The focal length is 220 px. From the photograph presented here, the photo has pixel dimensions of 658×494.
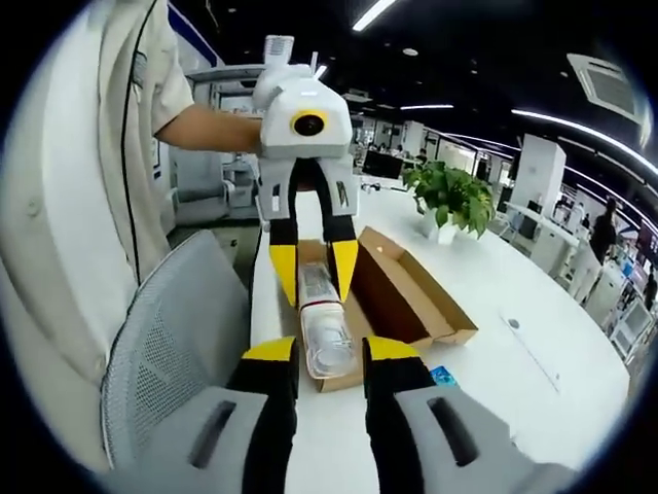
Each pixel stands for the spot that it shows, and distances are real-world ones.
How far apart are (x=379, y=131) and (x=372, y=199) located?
583.6cm

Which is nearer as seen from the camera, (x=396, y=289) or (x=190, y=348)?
(x=190, y=348)

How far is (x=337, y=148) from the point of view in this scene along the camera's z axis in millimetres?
174

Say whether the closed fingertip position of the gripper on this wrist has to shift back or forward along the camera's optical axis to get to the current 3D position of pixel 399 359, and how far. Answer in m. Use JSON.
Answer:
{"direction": "back", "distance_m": 0.048}

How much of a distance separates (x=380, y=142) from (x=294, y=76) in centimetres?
674.1

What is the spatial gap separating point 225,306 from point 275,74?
1.108 ft

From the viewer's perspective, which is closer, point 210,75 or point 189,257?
point 189,257

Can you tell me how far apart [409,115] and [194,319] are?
279.17 inches

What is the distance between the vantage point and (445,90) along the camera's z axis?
3402mm

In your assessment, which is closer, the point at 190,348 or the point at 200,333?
the point at 190,348

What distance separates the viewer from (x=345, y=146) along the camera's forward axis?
174 mm

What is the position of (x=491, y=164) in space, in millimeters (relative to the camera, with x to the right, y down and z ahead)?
(4532, -2218, 4520)

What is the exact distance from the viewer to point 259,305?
15.65 inches

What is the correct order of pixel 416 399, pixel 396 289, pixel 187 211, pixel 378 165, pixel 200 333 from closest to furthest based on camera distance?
pixel 416 399, pixel 200 333, pixel 396 289, pixel 187 211, pixel 378 165

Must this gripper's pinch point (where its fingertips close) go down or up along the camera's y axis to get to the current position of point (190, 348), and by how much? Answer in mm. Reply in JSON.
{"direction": "down", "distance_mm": 80}

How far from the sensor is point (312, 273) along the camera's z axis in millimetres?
169

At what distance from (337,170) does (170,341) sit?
26.4 centimetres

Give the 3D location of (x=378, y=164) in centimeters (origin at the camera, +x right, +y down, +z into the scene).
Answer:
(70.8, -115.1, 295.0)

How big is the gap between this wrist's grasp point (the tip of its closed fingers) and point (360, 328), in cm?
26.7

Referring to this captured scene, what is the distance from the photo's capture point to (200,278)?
0.283m

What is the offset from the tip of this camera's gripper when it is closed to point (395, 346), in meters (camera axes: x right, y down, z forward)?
(0.020, -0.006, -0.036)

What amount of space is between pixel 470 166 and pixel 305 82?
21.747 ft

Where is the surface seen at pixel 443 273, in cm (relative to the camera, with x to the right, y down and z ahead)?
(33.0, 8.7, 56.5)

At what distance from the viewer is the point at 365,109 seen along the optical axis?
5.604 metres

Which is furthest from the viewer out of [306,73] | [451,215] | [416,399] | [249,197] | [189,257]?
[249,197]

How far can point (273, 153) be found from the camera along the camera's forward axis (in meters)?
0.172

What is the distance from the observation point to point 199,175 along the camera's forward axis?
1.650m
